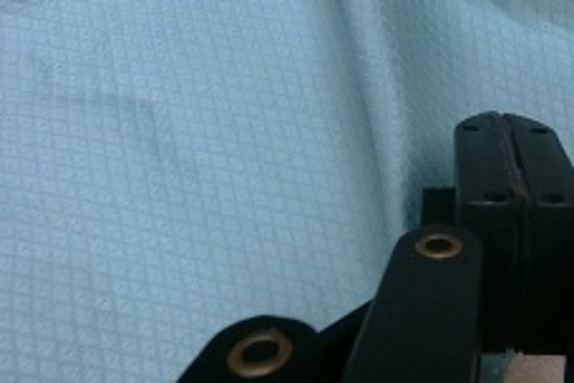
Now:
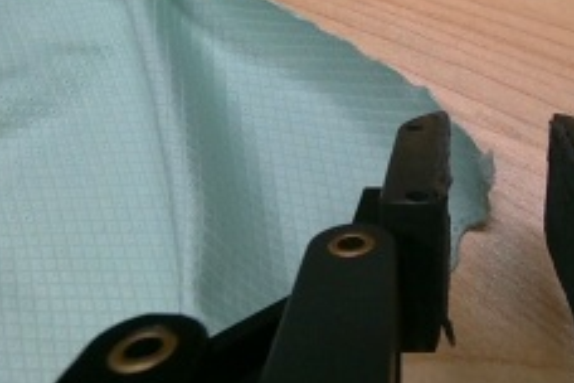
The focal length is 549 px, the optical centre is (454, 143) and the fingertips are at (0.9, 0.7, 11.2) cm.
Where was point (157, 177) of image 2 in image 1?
[334, 58]
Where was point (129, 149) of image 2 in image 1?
[301, 21]
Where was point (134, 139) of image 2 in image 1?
[305, 11]
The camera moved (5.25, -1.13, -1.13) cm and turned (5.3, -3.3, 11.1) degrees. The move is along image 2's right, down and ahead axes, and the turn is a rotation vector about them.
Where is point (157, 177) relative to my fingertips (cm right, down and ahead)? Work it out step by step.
Match in image 1: (334, 58)
Lens distortion: small
Corrected for the turn = (334, 58) rotated by (-5.3, 3.3, -11.1) degrees = (358, 131)
Disparity in x = 358 - 157 = 201 px
Pixels from centre = 358 - 454 = -96 px
Depth = (focal length × move right - pixels from centre × move ahead) / disparity = (549 × 5.25 - (-96) × (-1.13)) / 201 = (2882.25 - 108.48) / 201 = 2773.77 / 201 = 13.8 cm
Right of the camera = (x - centre x) × depth / focal length = (157 - 454) × 13.8 / 549 = -7.5 cm
Down from the camera = (y - centre y) × depth / focal length = (177 - 143) × 13.8 / 549 = 0.9 cm
From the fingertips = (right, down, depth) - fingertips = (-7.5, 0.9, 13.8) - (0.9, 0.7, 11.2) = (-8.4, 0.2, 2.6) cm
Would the fingertips close on that exact spot? no
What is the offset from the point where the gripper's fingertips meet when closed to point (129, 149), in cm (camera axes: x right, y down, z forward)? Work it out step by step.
Match in image 1: (301, 21)
Lens distortion: small
Corrected for the turn = (301, 21) rotated by (-5.3, 3.3, -11.1) degrees = (321, 102)
Disparity in x = 321 - 129 = 192 px
Pixels from centre = 321 - 454 = -133 px
Depth = (focal length × move right - pixels from centre × move ahead) / disparity = (549 × 5.25 - (-133) × (-1.13)) / 192 = (2882.25 - 150.29) / 192 = 2731.96 / 192 = 14.2 cm
Right of the camera = (x - centre x) × depth / focal length = (129 - 454) × 14.2 / 549 = -8.4 cm
Down from the camera = (y - centre y) × depth / focal length = (149 - 143) × 14.2 / 549 = 0.2 cm
From the fingertips = (right, down, depth) - fingertips = (-8.4, 0.2, 14.2) - (0.9, 0.7, 11.2) = (-9.3, -0.5, 3.0) cm
Would the fingertips close on that exact spot? no
